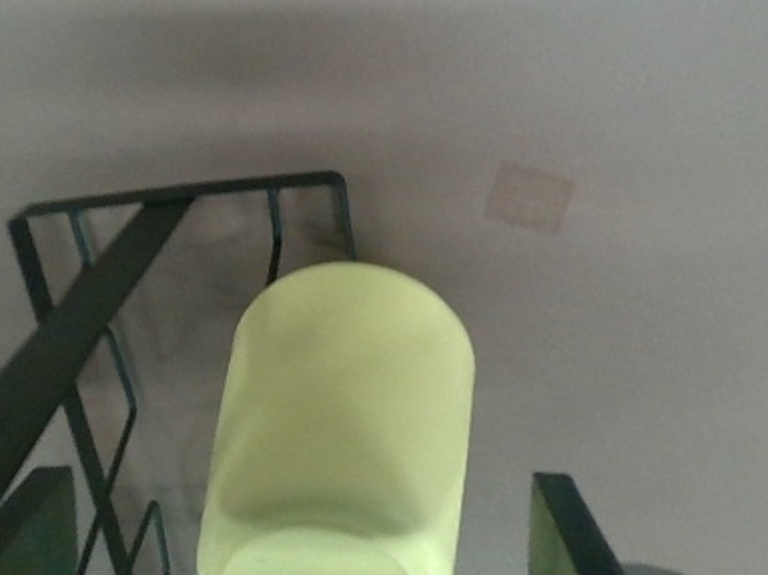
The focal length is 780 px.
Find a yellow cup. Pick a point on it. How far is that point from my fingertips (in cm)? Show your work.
Where the fingertips would meet: at (310, 489), depth ≈ 16.4 cm
Yellow cup: at (341, 439), depth ≈ 18.0 cm
Ahead = object depth - fingertip depth = 18.0 - 16.4 = 1.6 cm
Right of the fingertips ≈ 0.6 cm
Down from the fingertips ≈ -0.6 cm
Distance = √(ahead² + right² + down²) = √(1.6² + 0.6² + (-0.6)²) = 1.8 cm
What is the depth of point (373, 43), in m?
0.280
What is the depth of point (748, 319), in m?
0.310
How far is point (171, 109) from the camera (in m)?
0.291
